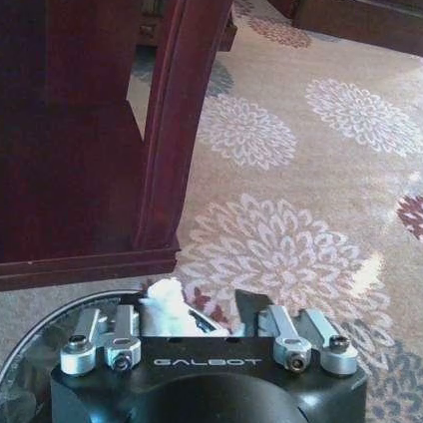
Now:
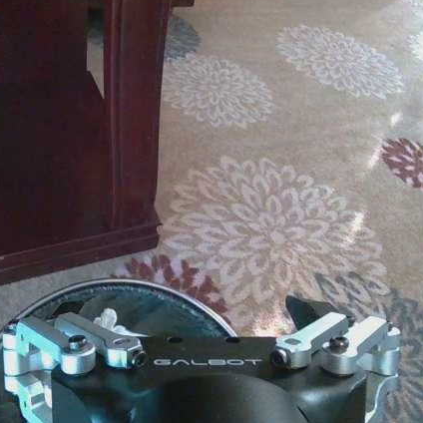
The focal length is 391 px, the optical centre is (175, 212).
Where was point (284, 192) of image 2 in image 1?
[299, 234]
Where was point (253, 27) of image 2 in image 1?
[284, 76]
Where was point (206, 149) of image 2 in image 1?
[228, 185]
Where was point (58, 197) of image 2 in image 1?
[87, 212]
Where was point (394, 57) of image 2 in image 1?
[417, 118]
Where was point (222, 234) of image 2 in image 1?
[236, 268]
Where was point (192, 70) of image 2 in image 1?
[222, 110]
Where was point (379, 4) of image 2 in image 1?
[406, 67]
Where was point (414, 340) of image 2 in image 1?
[415, 395]
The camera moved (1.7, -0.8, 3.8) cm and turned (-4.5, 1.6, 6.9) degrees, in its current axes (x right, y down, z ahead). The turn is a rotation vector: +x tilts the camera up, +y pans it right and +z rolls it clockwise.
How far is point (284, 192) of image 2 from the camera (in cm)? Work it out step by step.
In image 1: (299, 234)
Lens distortion: small
With the camera's turn undone = (299, 234) rotated by (4.5, -1.6, -6.9) degrees = (287, 189)
Disparity in x = 287 - 284 = 3 px, too small to triangulate
Estimated depth ≈ 84.0 cm
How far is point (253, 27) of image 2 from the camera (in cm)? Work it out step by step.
In image 1: (284, 76)
Lens distortion: small
With the camera's turn undone = (284, 76) rotated by (4.5, -1.6, -6.9) degrees = (256, 30)
Disparity in x = 256 - 253 = 3 px, too small to triangulate
Estimated depth ≈ 132.9 cm
